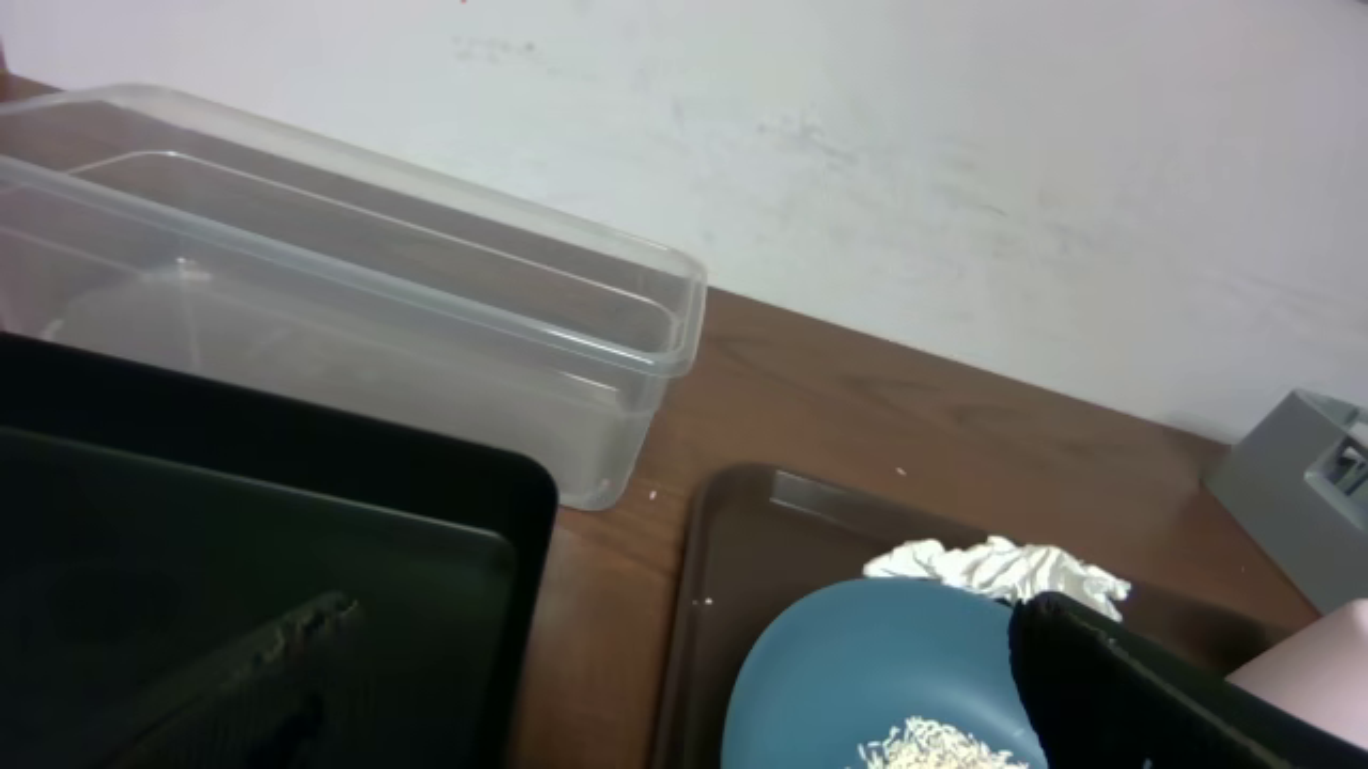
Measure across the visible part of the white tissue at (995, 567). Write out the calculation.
Real size ≈ 12.0 cm
Edge pixels: (894, 549), (1129, 591)
Size in pixels = sqrt((1129 - 894)^2 + (591 - 549)^2) = 239 px
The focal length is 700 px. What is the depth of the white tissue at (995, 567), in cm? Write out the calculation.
Depth = focal length * real size / size in pixels = 700 * 12.0 / 239 = 35.1 cm
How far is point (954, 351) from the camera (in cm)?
64.8
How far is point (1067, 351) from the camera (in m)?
0.643
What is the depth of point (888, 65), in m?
0.529
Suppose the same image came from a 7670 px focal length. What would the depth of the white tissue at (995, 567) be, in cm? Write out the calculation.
Depth = focal length * real size / size in pixels = 7670 * 12.0 / 239 = 385.1 cm
